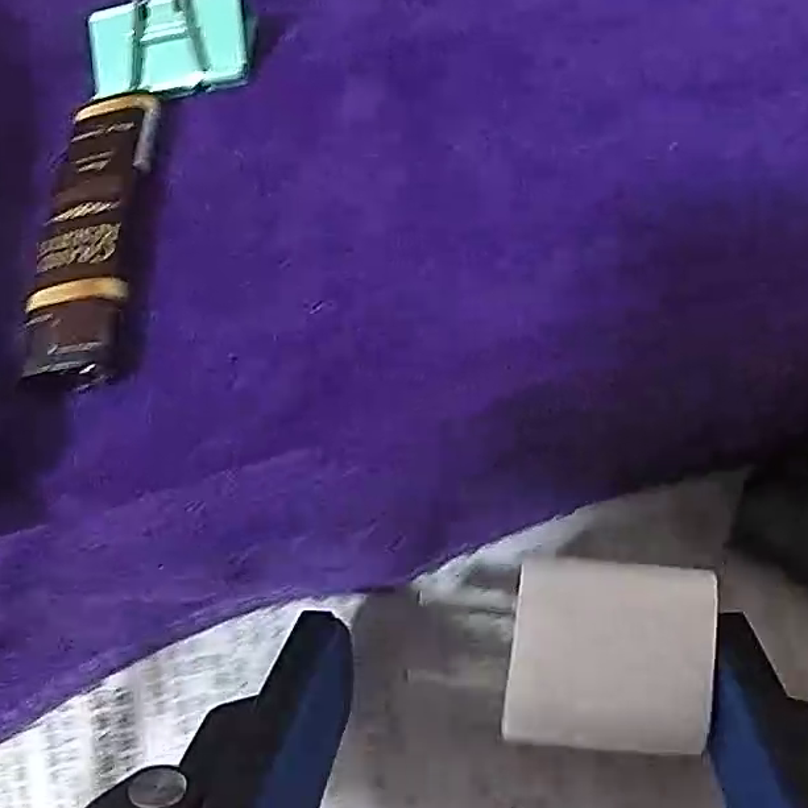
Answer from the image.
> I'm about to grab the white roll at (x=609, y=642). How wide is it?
0.027 metres.
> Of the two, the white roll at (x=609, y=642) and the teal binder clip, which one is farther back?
The teal binder clip.
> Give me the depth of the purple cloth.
0.164 metres.
